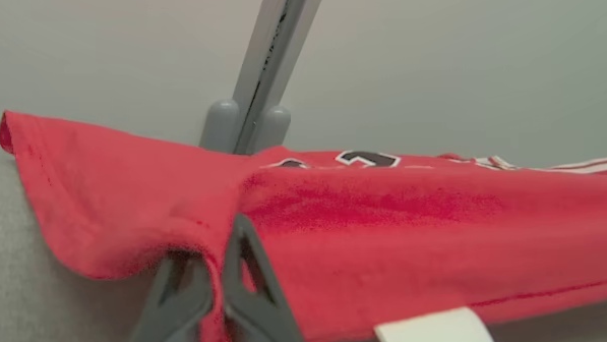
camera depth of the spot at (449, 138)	872 mm.
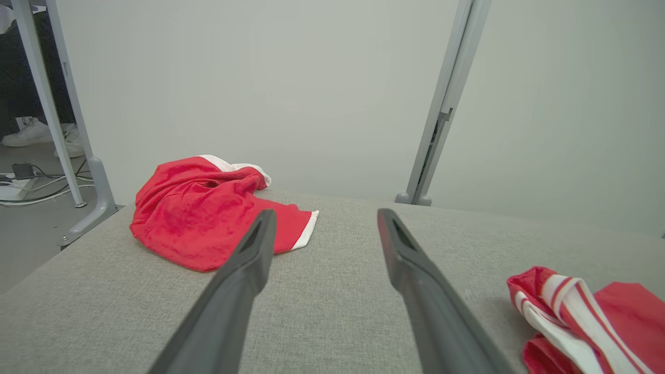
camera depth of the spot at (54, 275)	246 mm.
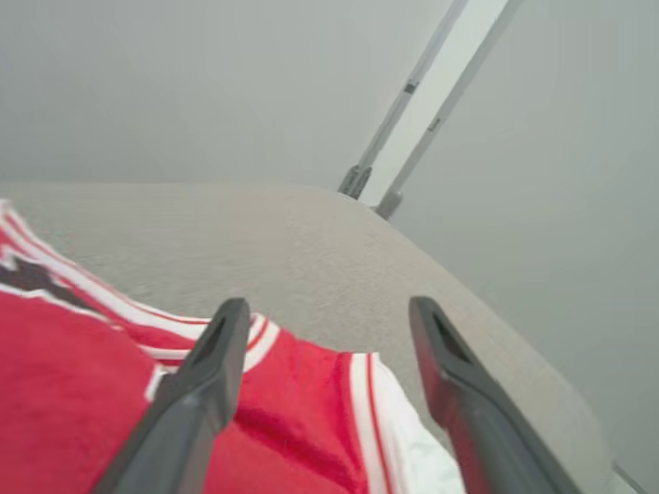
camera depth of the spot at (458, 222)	1010 mm.
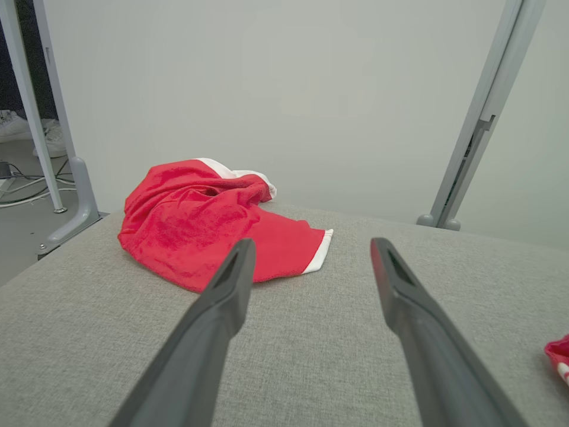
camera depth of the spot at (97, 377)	192 mm.
